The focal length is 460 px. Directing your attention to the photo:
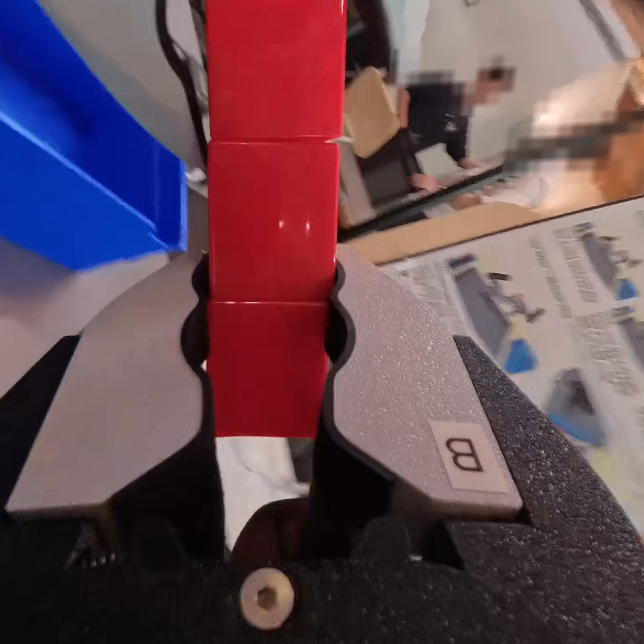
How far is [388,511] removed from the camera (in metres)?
0.072

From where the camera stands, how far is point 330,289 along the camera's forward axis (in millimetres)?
115

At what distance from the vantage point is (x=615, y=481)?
434 mm

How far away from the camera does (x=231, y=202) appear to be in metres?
0.103

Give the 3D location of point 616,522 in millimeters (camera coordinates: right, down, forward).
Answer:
(39, 26, 69)

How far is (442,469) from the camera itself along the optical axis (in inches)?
2.87

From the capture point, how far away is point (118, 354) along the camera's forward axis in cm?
8.5

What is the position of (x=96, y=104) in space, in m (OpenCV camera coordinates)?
(-0.226, -0.218, 0.412)

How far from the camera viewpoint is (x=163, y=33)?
93 mm

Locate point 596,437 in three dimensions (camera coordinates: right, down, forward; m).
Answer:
(0.235, 0.096, 0.442)

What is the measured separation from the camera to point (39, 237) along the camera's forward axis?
304mm

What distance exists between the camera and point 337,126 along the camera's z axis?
0.102m
